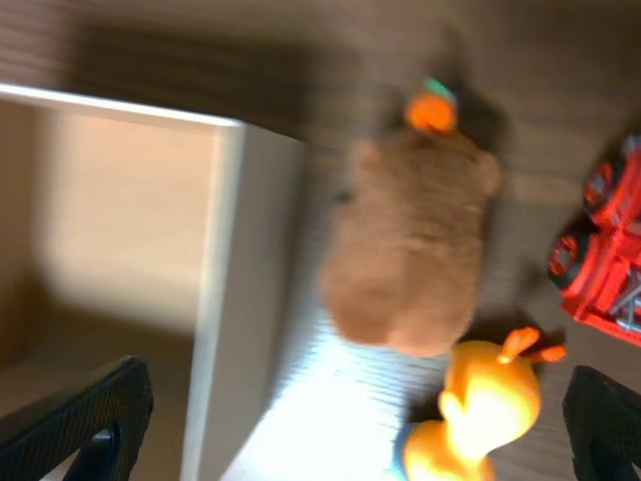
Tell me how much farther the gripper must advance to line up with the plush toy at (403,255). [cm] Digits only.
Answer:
8.5
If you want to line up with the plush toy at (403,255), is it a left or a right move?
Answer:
right
